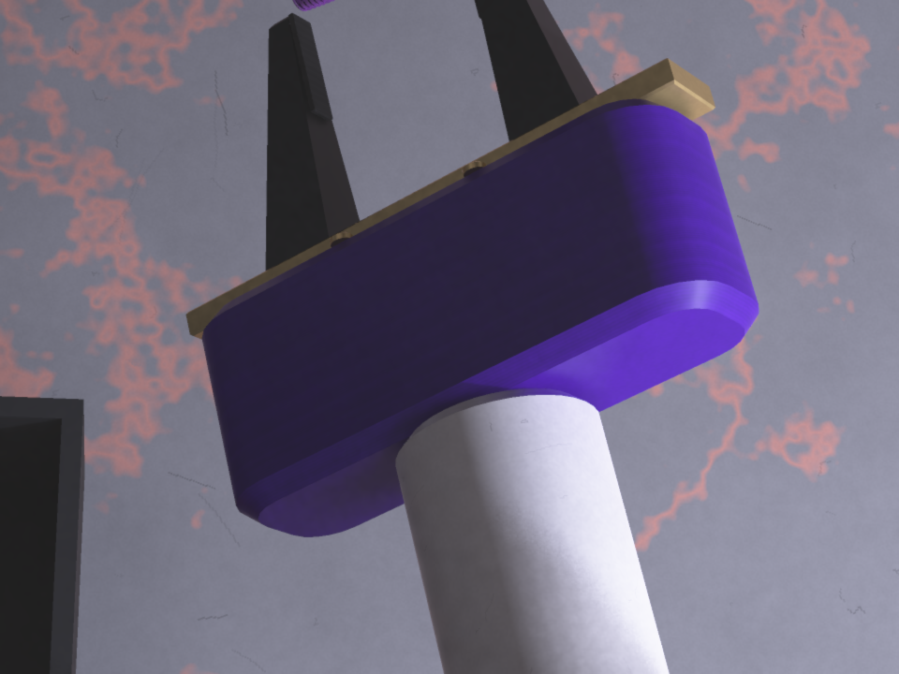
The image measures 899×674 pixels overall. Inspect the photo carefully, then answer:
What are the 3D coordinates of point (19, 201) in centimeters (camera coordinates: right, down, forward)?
(-12.7, -4.0, 79.6)

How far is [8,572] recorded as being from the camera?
758 mm

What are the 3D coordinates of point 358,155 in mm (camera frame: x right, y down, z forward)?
(-28, -55, 814)

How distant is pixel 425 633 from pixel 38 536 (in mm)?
113

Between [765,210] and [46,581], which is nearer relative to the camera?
[46,581]

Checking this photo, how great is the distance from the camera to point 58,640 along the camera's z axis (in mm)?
682

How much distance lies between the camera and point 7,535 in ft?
2.498

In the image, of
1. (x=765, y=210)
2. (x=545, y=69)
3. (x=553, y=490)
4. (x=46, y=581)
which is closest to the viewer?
(x=553, y=490)

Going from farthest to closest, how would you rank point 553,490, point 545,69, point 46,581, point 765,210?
point 765,210 → point 46,581 → point 545,69 → point 553,490

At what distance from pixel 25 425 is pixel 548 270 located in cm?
22.8

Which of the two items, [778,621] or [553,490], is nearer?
[553,490]

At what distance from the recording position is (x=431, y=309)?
0.536m

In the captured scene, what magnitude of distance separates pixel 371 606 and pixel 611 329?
10.79 inches

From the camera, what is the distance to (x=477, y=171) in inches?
21.34

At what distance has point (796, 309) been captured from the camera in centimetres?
81.6

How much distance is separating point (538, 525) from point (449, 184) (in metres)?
0.081

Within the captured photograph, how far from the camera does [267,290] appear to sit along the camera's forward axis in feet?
1.839

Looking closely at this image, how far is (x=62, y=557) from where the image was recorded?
688 millimetres

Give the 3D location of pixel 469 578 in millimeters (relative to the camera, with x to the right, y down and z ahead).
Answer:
(4, 46, 511)

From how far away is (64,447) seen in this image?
0.697m

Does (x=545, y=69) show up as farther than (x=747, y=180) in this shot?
No

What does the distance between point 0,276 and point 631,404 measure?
19.0 centimetres

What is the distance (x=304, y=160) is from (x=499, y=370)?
0.269 feet
